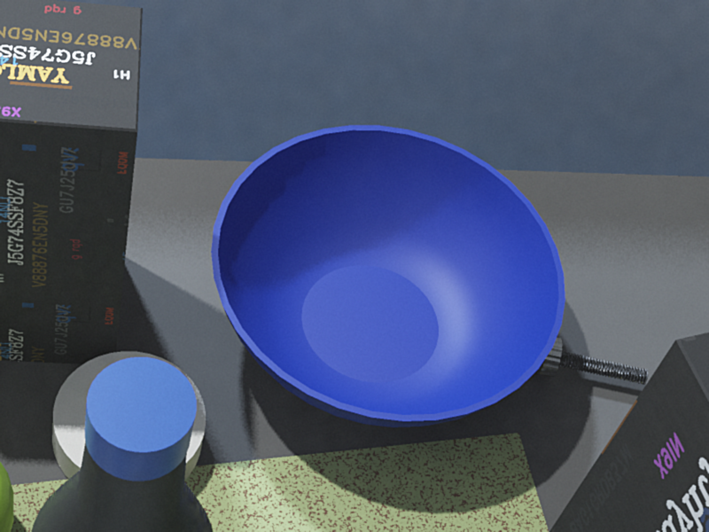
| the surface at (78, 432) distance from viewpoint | 0.637 metres |
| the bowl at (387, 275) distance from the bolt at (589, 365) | 0.108 metres |
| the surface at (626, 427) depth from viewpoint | 0.535 metres |
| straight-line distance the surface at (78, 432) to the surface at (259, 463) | 0.083 metres |
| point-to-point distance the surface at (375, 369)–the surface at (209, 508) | 0.107 metres |
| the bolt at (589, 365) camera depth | 0.716 metres |
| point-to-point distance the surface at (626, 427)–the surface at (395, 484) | 0.163 metres |
